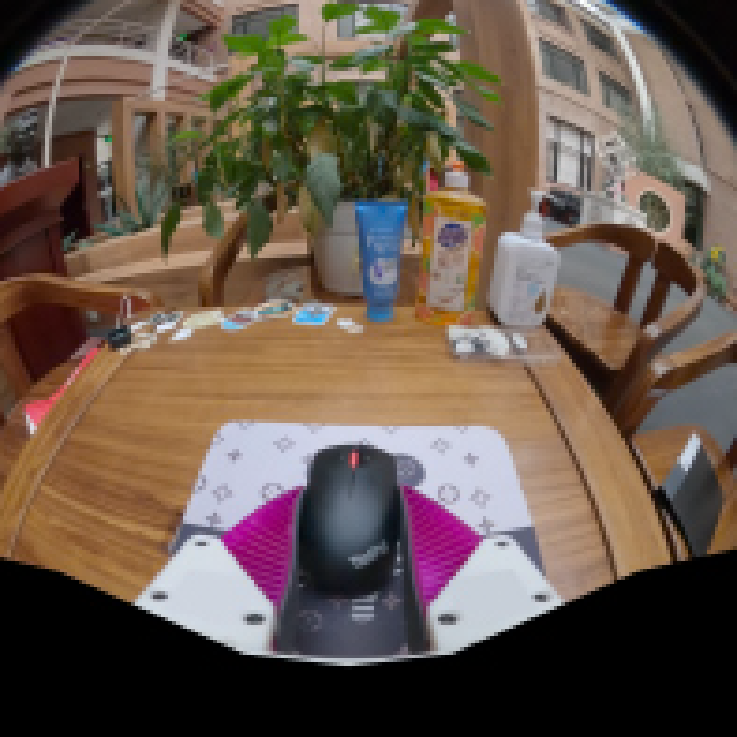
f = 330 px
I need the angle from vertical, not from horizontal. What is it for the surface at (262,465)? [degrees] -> Around 90°.
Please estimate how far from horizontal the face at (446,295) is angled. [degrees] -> Around 87°.
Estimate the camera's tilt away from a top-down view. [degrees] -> Around 54°.
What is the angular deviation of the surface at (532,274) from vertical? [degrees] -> Around 1°.
